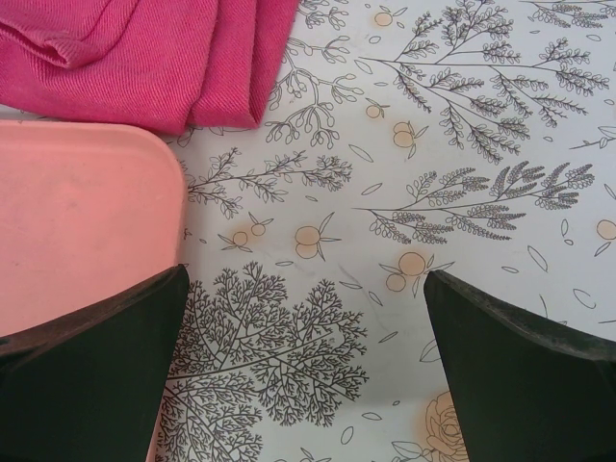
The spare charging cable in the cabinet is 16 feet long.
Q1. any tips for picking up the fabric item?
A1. Pinch a raised fold from above and lift slowly so it doesn't slip out.

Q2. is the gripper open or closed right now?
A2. Open, fingers apart.

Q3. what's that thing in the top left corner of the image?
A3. It's a folded piece of bright pink ribbed cloth.

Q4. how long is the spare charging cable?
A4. 16 feet

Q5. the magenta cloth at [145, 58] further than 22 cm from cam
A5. No.

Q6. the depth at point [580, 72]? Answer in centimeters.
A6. 18.7 cm.

